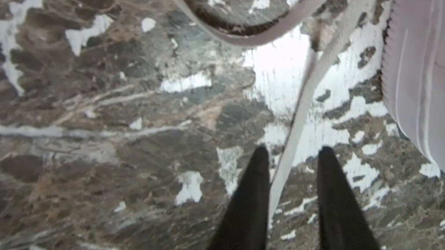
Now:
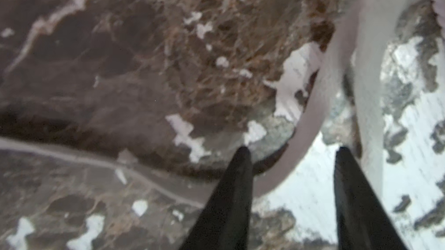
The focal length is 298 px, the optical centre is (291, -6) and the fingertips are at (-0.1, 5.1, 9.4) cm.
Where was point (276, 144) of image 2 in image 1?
[270, 17]
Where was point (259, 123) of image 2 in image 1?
out of view
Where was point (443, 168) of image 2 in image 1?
[357, 79]
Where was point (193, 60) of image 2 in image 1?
out of view
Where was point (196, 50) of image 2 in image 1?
out of view
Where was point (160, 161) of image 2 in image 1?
out of view
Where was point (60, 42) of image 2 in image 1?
out of view
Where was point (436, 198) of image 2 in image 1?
[344, 99]
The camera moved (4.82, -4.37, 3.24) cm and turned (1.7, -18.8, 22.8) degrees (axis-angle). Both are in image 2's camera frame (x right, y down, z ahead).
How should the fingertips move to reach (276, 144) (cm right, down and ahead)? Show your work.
Same point in image 1: (270, 17)
Lens distortion: small
With the camera's turn undone = (270, 17) rotated by (-1.7, 18.8, -22.8) degrees = (380, 13)
Disparity in y = 13 - 144 = -131 px
Pixels from centre = 13 - (-6) = 19 px
Depth = (focal length * move down - pixels from centre * move ahead) / disparity = (298 * (-4.37) - 19 * 3.24) / (-131) = (-1302.26 - 61.56) / (-131) = -1363.82 / (-131) = 10.4 cm
Right of the camera: about -0.5 cm
Down from the camera: about 4.9 cm
From the fingertips = (right, down, depth) - fingertips = (-0.5, 4.9, 10.4) - (-0.1, 5.1, 9.4) = (-0.4, -0.2, 1.0) cm
Between the fingers? maybe
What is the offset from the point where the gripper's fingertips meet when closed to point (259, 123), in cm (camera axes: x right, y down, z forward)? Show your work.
Same point in image 1: out of view, so can't triangulate
Estimated depth: about 10.8 cm
Right of the camera: about -1.2 cm
Down from the camera: about 4.4 cm
From the fingertips = (right, down, depth) - fingertips = (-1.2, 4.4, 10.8) - (-0.1, 5.1, 9.4) = (-1.1, -0.7, 1.4) cm
Between the fingers? no
